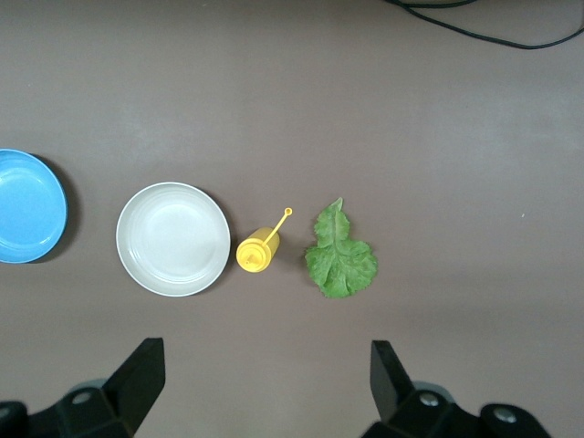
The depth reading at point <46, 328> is 65.3 centimetres.
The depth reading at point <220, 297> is 63.4 centimetres.
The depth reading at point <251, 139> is 60.2 centimetres.
